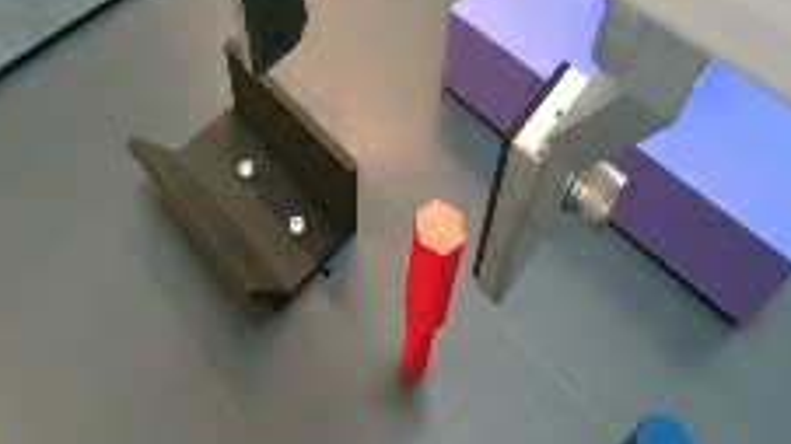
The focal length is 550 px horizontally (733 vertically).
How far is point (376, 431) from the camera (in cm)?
30.2
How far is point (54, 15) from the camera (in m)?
0.43
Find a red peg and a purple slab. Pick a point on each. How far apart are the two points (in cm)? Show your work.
Red peg: at (439, 235), depth ≈ 23.4 cm
Purple slab: at (715, 197), depth ≈ 30.3 cm
Difference in the image plane ≈ 16.8 cm
Depth difference = 30.3 - 23.4 = 6.9 cm
Distance = √(difference in the image plane² + depth difference²) = √(16.8² + 6.9²) = 18.2 cm
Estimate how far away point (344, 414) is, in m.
0.31
